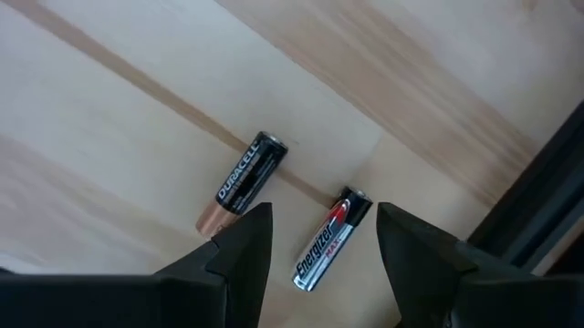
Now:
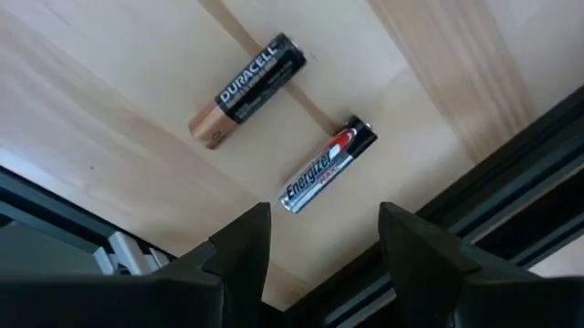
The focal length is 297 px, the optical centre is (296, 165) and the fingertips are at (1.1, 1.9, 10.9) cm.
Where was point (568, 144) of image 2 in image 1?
[579, 168]
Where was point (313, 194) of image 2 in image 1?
[323, 269]
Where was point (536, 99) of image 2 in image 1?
[529, 133]
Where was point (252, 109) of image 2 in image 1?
[247, 200]
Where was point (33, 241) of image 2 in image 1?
out of view
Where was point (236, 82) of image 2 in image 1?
[230, 179]
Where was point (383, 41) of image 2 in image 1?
[355, 114]
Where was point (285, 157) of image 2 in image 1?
[290, 238]
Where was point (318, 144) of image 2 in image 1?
[318, 219]
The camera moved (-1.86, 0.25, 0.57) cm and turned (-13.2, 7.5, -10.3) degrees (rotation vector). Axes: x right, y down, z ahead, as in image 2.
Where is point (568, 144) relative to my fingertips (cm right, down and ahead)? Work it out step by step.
In image 1: (579, 168)
Lens distortion: small
Without the rotation = (579, 168) rotated by (13.2, -7.5, 10.3) degrees = (515, 145)
Disparity in x = 515 - 568 = -53 px
Pixels from centre = 515 - 296 = 219 px
Depth = (focal length * move right - pixels from centre * move ahead) / disparity = (297 * (-1.86) - 219 * 0.57) / (-53) = (-552.42 - 124.83) / (-53) = -677.25 / (-53) = 12.8 cm
Right of the camera ~ 11.9 cm
Down from the camera ~ -0.9 cm
From the fingertips = (right, down, depth) - fingertips = (11.9, -0.9, 12.8) - (1.1, 1.9, 10.9) = (10.8, -2.8, 1.9) cm
Would the fingertips close on that exact spot? no
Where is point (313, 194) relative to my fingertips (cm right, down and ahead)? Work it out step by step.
In image 1: (323, 269)
Lens distortion: small
Without the rotation = (323, 269) rotated by (13.2, -7.5, 10.3) degrees = (272, 197)
Disparity in x = 272 - 313 = -41 px
Pixels from centre = 272 - 296 = -24 px
Depth = (focal length * move right - pixels from centre * move ahead) / disparity = (297 * (-1.86) - (-24) * 0.57) / (-41) = (-552.42 - (-13.68)) / (-41) = -538.74 / (-41) = 13.1 cm
Right of the camera = (x - centre x) * depth / focal length = (313 - 296) * 13.1 / 297 = 0.7 cm
Down from the camera = (y - centre y) * depth / focal length = (194 - 165) * 13.1 / 297 = 1.3 cm
From the fingertips = (right, down, depth) - fingertips = (0.7, 1.3, 13.1) - (1.1, 1.9, 10.9) = (-0.4, -0.6, 2.2) cm
Would the fingertips close on that exact spot? no
